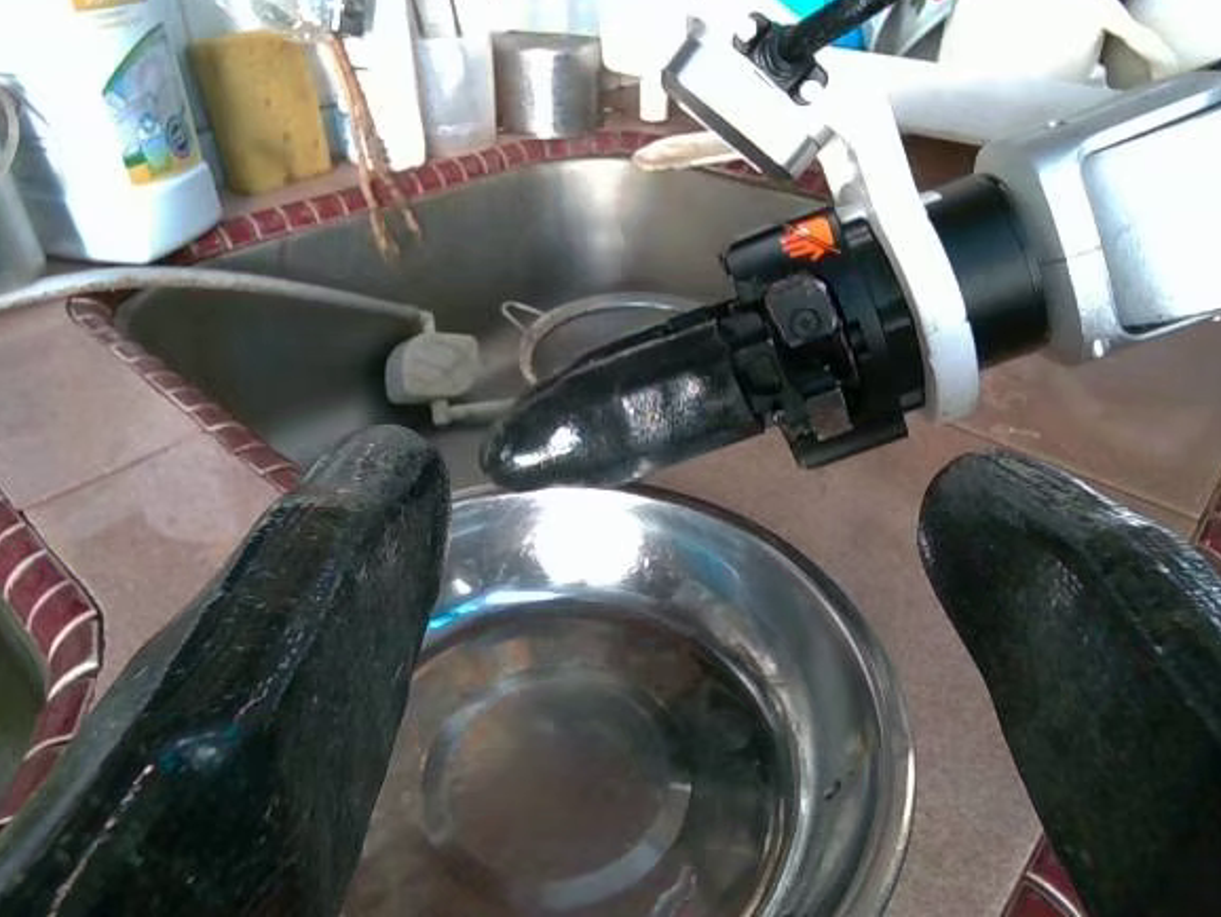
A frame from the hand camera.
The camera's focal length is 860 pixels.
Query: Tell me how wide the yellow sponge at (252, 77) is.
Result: 6.7 centimetres.
